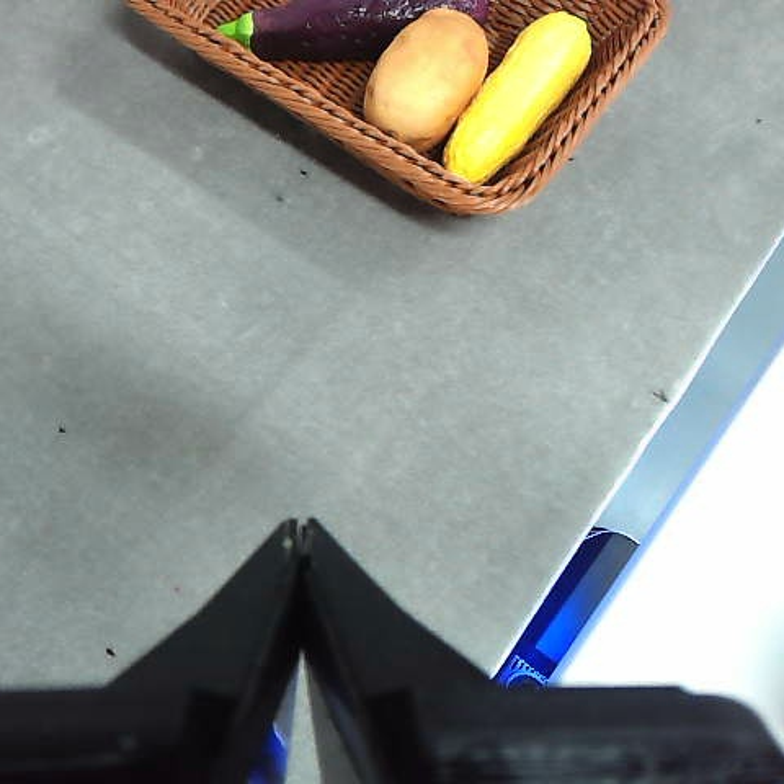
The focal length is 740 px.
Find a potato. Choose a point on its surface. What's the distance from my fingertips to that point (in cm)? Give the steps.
Where the fingertips would meet: at (299, 543), depth ~ 13.3 cm
Potato: at (430, 72), depth ~ 42.2 cm
Forward = object depth - fingertip depth = 42.2 - 13.3 = 28.9 cm
Right of the fingertips ~ 7.4 cm
Down from the fingertips ~ -20.9 cm
Total distance = sqrt(forward**2 + right**2 + down**2) = sqrt(28.9**2 + 7.4**2 + (-20.9)**2) = 36.4 cm
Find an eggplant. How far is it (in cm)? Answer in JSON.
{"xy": [304, 28], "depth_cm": 46.7}
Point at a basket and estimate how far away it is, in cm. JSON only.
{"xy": [332, 82], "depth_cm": 48.2}
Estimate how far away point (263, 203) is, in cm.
46.3
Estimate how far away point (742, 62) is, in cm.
49.0
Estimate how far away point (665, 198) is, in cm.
45.6
